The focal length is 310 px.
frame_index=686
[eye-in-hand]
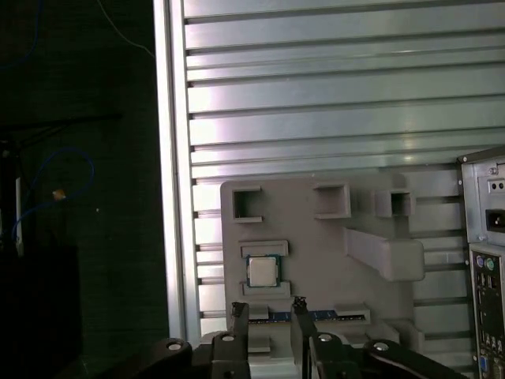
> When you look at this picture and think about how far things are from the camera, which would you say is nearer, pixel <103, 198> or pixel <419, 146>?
Pixel <419, 146>.
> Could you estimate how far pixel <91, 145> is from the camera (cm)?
Roughly 125.7 cm.
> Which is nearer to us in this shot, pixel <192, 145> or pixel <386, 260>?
Should be pixel <386, 260>.
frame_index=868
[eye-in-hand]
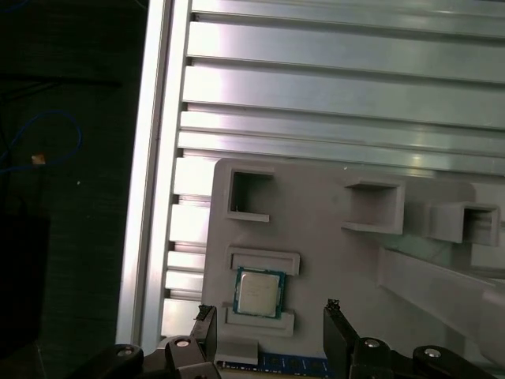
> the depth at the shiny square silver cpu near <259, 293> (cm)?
Close to 24.0 cm.
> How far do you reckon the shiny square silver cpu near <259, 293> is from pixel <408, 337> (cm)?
Around 12.9 cm.
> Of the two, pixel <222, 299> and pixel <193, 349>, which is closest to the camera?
Pretty sure it's pixel <193, 349>.
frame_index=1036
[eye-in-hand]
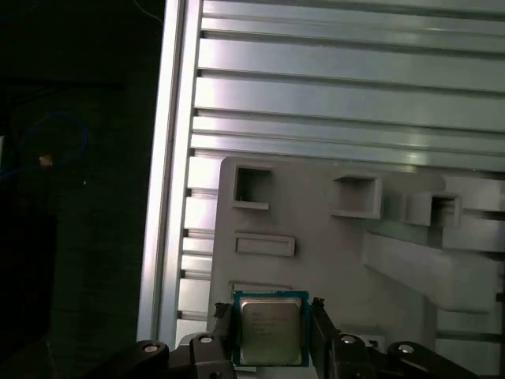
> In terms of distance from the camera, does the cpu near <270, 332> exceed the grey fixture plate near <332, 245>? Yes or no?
no
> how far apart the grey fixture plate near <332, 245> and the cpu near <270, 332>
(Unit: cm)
They're about 16.6 cm apart.
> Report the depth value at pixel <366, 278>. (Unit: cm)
Somewhere near 29.7 cm.
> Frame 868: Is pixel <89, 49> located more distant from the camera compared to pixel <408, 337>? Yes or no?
yes
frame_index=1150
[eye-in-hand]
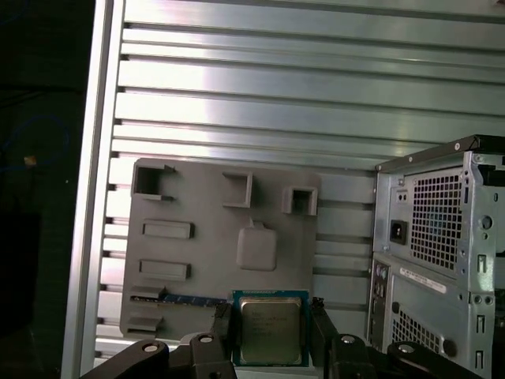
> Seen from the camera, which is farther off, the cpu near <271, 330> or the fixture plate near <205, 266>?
I think the fixture plate.
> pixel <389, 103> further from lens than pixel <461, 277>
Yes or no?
yes
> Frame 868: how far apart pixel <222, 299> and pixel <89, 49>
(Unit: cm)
approx 123.3 cm
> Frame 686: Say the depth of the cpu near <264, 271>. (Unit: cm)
35.1 cm or so.
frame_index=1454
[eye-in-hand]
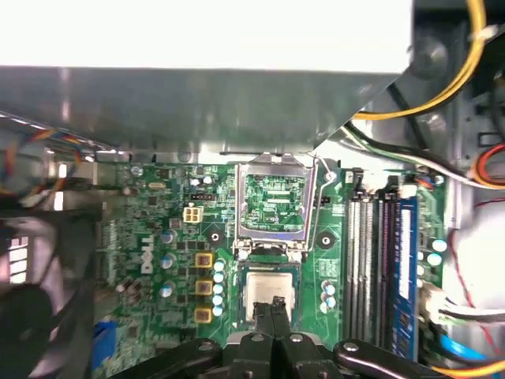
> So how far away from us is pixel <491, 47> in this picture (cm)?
Depth: 19.7 cm.
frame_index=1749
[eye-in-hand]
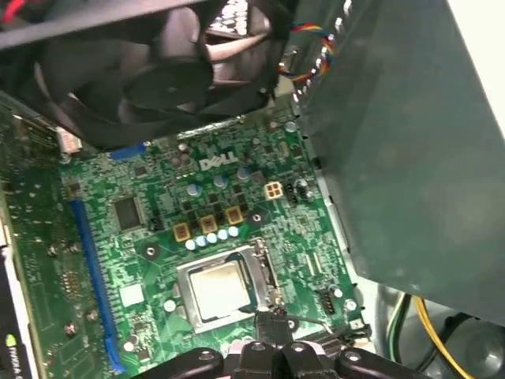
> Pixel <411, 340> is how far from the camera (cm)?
Maybe 22.5 cm.
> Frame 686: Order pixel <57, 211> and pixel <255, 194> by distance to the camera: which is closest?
Looks like pixel <255, 194>.
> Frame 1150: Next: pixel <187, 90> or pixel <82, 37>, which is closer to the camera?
Pixel <187, 90>, it seems.
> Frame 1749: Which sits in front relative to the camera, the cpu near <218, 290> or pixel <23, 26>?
That would be pixel <23, 26>.
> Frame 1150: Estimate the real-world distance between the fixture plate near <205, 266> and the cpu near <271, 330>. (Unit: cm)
Estimated: 22.4 cm.
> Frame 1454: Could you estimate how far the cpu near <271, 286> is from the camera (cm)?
The depth is 20.7 cm.
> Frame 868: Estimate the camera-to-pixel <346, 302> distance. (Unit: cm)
Roughly 25.4 cm from the viewpoint.
